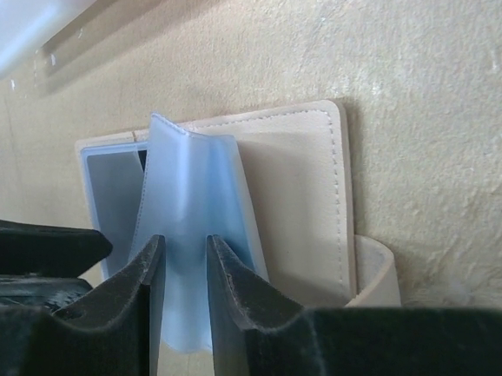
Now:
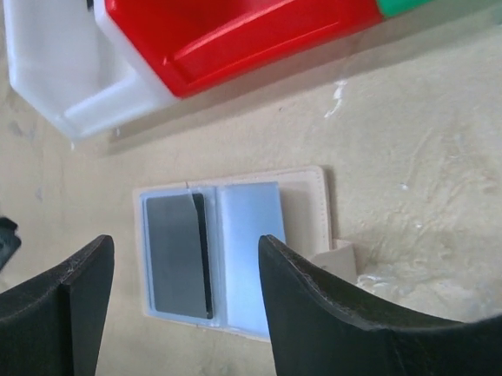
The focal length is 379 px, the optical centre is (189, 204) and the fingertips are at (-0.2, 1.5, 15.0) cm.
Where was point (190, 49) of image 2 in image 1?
out of view
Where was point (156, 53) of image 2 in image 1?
out of view
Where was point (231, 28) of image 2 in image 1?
out of view
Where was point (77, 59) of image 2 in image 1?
out of view
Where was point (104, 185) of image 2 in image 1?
[49, 135]
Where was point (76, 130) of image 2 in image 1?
out of view
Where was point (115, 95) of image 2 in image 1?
[5, 1]
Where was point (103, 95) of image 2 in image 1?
out of view
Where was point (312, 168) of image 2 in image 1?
[319, 104]
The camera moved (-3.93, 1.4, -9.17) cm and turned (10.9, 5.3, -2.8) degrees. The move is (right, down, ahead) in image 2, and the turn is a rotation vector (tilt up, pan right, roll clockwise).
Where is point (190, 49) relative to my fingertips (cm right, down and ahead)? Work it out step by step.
In image 1: out of view, so can't triangulate
Depth ~ 20.6 cm
Right of the camera = (x - centre x) * depth / focal length = (190 - 189) * 20.6 / 379 = 0.1 cm
Down from the camera = (y - centre y) * depth / focal length = (49 - 204) * 20.6 / 379 = -8.4 cm
From the fingertips = (right, down, depth) - fingertips = (0.1, -8.4, 20.6) - (-0.2, 1.5, 15.0) = (0.3, -9.9, 5.6) cm
Would the fingertips close on that exact spot? no
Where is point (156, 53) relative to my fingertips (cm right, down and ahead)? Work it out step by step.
In image 1: out of view, so can't triangulate
Depth ~ 21.3 cm
Right of the camera = (x - centre x) * depth / focal length = (156 - 189) * 21.3 / 379 = -1.9 cm
Down from the camera = (y - centre y) * depth / focal length = (53 - 204) * 21.3 / 379 = -8.5 cm
From the fingertips = (right, down, depth) - fingertips = (-1.9, -8.5, 21.3) - (-0.2, 1.5, 15.0) = (-1.7, -10.0, 6.3) cm
Would the fingertips close on that exact spot? no
